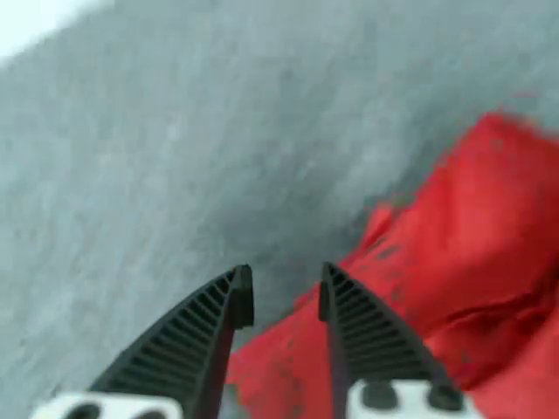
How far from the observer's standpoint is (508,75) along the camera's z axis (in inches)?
9.21

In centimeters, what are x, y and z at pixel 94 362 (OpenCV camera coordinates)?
(-8.9, 7.4, 19.2)

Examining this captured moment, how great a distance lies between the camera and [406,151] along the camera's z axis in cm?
22.0

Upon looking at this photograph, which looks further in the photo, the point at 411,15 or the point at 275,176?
the point at 411,15

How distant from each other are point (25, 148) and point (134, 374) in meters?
0.212

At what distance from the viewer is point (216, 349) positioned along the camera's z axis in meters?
0.096

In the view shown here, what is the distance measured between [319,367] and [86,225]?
0.476 feet

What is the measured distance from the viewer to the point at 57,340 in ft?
0.648

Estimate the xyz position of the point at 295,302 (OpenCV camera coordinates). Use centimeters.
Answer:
(0.8, 4.5, 19.6)

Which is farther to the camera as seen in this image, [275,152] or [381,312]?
[275,152]

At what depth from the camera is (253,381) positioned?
0.598ft

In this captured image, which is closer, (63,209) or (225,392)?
(225,392)

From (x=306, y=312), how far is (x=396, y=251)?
5.1cm

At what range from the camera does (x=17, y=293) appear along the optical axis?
0.208 m

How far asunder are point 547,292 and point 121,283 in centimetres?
20.3

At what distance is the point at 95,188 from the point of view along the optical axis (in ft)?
0.742

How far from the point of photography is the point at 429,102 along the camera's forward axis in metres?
0.231

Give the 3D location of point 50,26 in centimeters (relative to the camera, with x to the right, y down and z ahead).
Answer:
(-15.4, -12.4, 26.6)

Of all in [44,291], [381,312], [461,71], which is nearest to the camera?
[381,312]

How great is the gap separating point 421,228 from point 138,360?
13.7cm

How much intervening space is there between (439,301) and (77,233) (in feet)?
0.620

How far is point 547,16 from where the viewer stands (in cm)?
24.8

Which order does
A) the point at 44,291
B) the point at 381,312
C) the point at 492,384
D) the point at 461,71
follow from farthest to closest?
the point at 461,71, the point at 44,291, the point at 492,384, the point at 381,312
